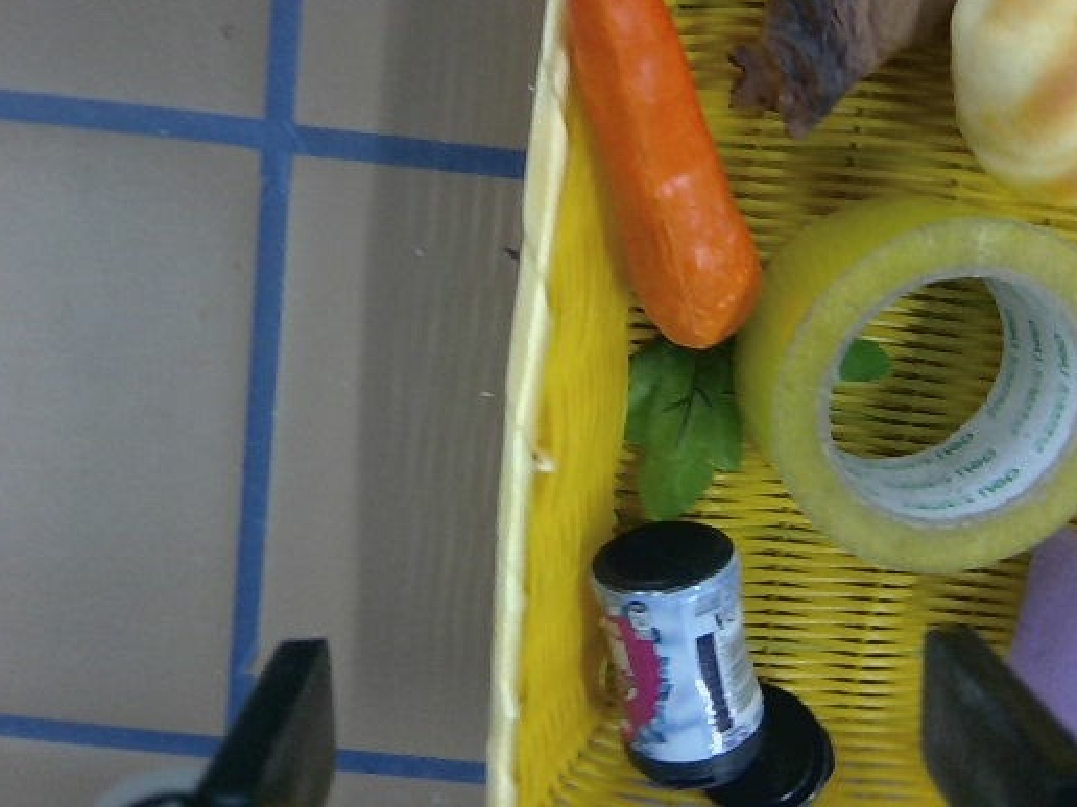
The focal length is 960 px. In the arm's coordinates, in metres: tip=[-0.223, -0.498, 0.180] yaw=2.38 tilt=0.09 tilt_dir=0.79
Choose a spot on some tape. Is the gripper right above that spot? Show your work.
Tape: pixel (973, 499)
Going straight down, the gripper lands at: (589, 410)
Gap right in the picture ≈ 0.120 m
Gap up in the picture ≈ -0.028 m
Picture right, in the arm's axes = (cos(yaw), sin(yaw)) = (cos(2.38), sin(2.38)) = (-0.724, 0.690)
Picture up, in the arm's axes = (-sin(yaw), cos(yaw)) = (-0.690, -0.724)
Move = gap right × picture right + gap up × picture up = 0.120 × (-0.724, 0.690) + (-0.028) × (-0.690, -0.724) = (-0.068, 0.103) m
Goal = tip + move = (-0.223, -0.498) + (-0.068, 0.103) = (-0.291, -0.395) m
Length of the move = √((-0.068)² + 0.103²) = 0.123 m
Lined up (within 0.02 m)? 0.123 ≥ 0.02, so no
